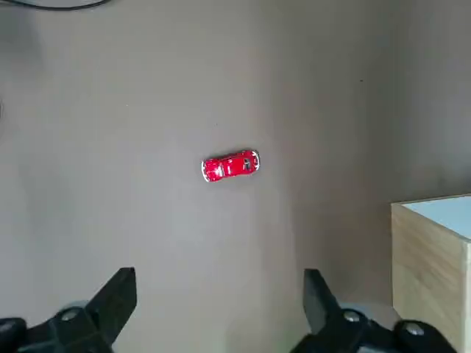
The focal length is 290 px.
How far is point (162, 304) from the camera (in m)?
0.67
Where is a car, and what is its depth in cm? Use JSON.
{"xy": [244, 162], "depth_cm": 57.7}
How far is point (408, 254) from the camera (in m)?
0.57
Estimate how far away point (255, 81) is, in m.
0.57
